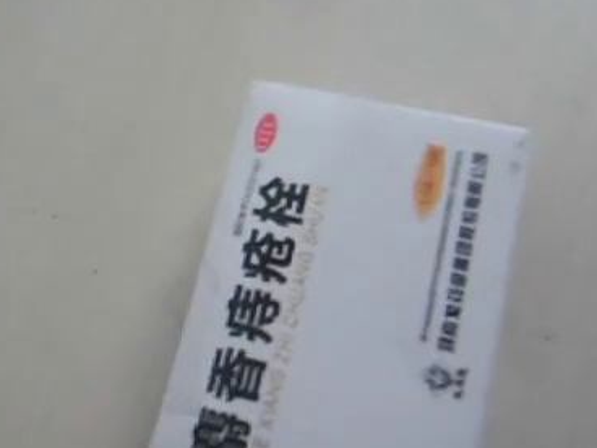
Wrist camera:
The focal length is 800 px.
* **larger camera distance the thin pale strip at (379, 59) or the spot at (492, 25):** Can't see any thin pale strip.
